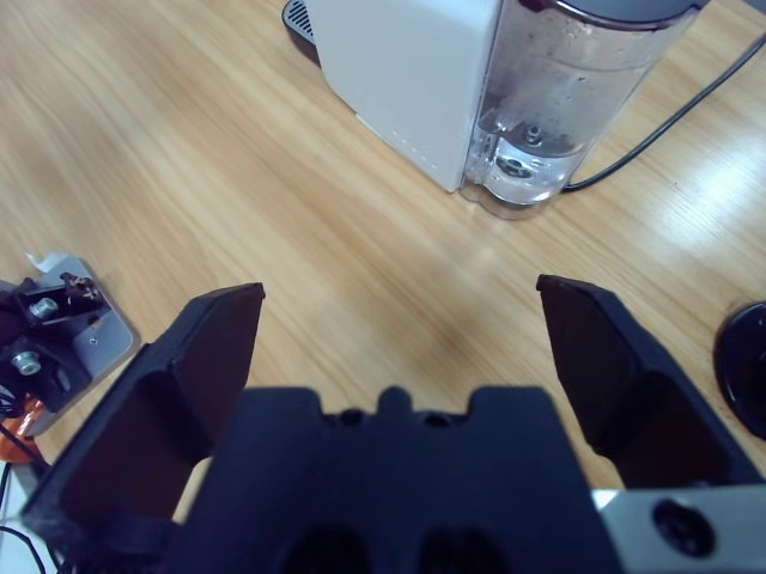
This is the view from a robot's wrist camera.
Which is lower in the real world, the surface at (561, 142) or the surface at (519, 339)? surface at (519, 339)
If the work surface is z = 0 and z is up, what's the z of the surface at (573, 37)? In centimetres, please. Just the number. 15.6
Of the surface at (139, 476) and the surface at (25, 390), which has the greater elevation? surface at (139, 476)
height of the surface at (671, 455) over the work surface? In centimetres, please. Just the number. 19.6
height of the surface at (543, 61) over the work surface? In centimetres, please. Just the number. 14.0
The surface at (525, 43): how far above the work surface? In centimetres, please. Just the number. 14.4
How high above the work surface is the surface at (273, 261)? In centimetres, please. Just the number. 0.0
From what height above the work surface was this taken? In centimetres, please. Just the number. 27.2
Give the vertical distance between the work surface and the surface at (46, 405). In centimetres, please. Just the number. 1.6
